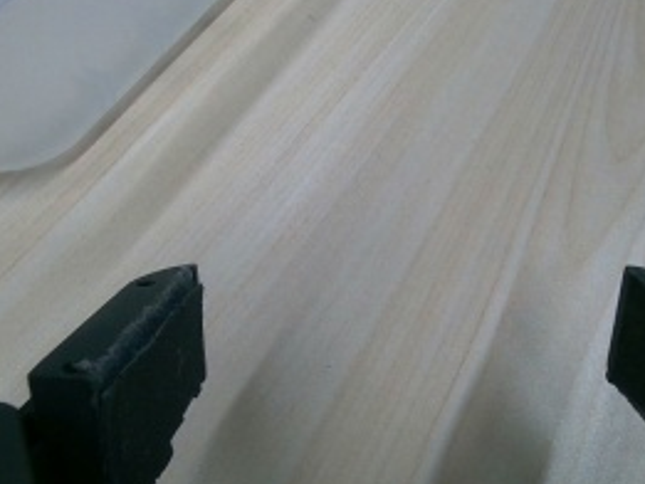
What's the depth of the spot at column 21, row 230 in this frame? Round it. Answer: 14 centimeters
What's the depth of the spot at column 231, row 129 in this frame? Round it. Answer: 16 centimeters
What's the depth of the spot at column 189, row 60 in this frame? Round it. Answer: 17 centimeters
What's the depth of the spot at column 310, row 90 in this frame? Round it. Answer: 16 centimeters
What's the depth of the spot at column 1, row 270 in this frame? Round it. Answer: 13 centimeters
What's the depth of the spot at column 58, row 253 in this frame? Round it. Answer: 14 centimeters
